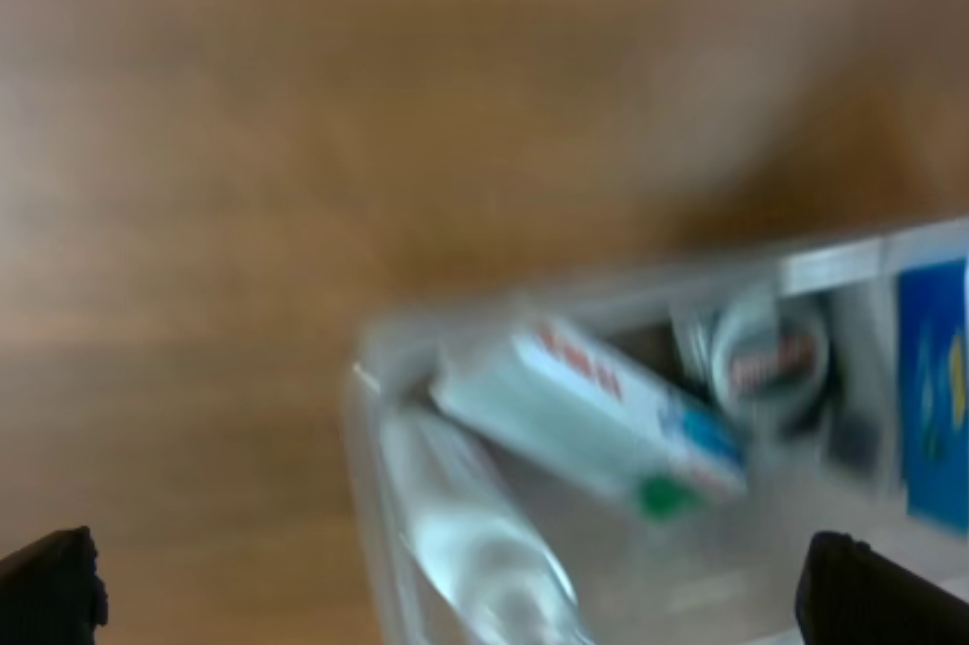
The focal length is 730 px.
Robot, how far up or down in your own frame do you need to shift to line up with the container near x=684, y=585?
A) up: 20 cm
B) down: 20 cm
B) down: 20 cm

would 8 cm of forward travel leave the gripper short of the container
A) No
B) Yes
B) Yes

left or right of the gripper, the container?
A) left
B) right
B) right

